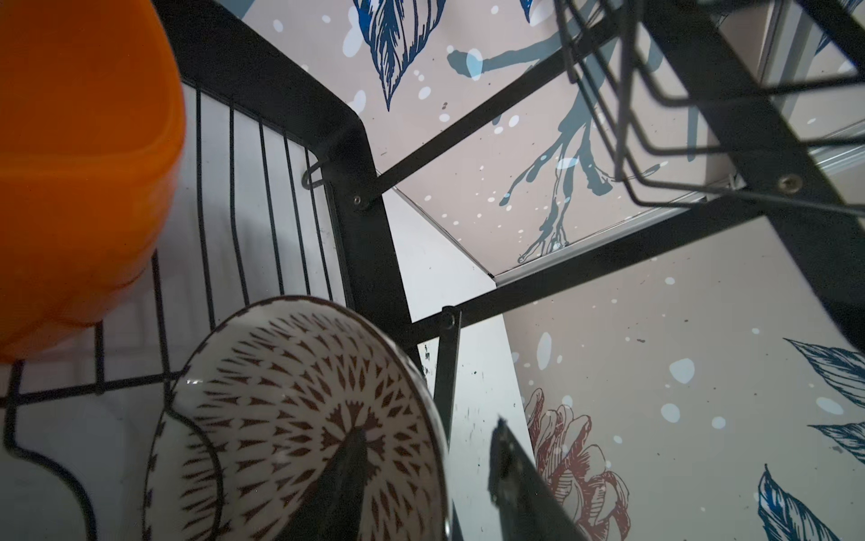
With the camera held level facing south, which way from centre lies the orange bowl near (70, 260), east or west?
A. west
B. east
B. east
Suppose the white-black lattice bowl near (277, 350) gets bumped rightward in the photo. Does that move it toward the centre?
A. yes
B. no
A. yes
